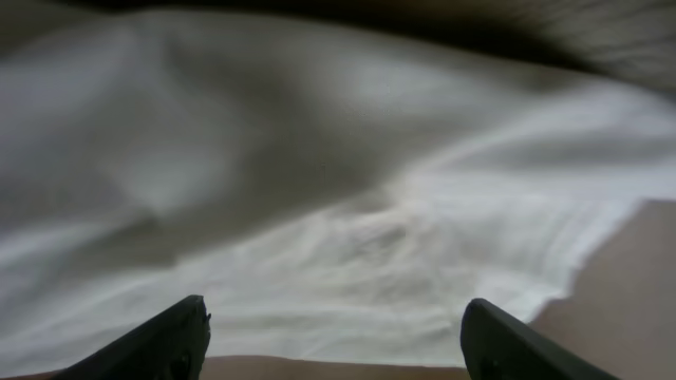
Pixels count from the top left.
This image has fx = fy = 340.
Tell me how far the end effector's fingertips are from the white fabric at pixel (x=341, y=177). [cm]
approx. 5.1 cm
